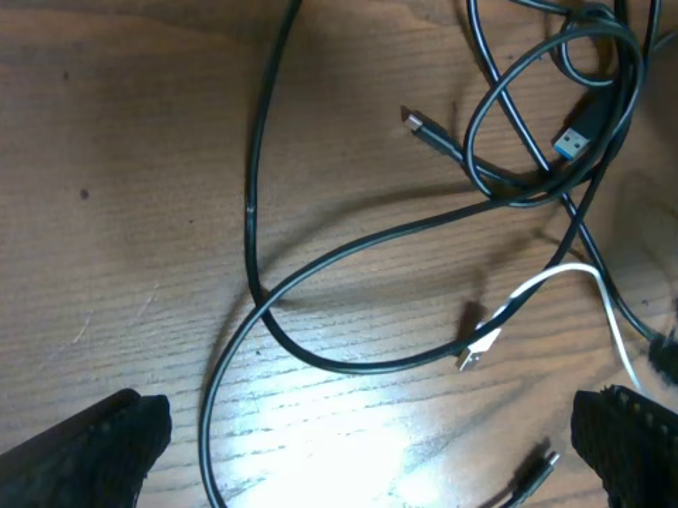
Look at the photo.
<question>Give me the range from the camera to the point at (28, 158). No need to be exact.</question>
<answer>18cm.</answer>
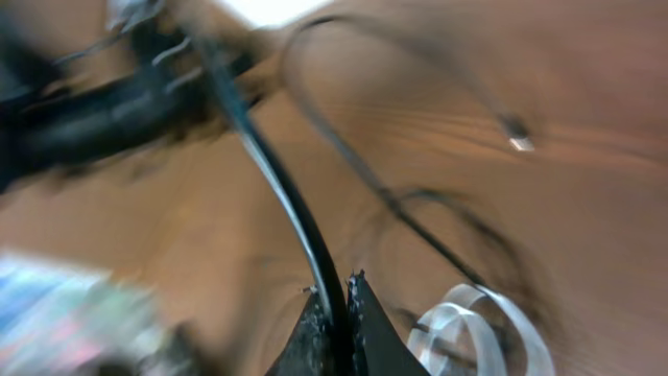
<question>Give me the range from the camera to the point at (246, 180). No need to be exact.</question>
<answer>70cm.</answer>
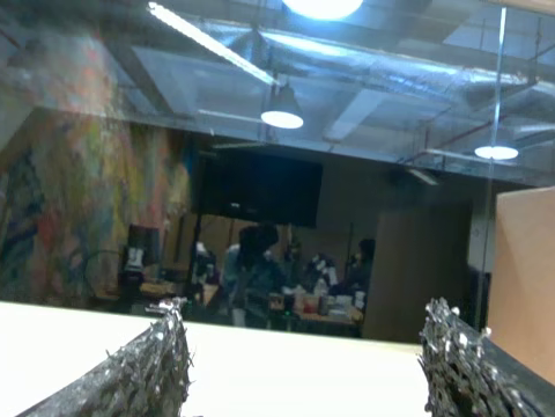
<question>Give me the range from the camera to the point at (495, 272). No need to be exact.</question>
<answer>83cm.</answer>
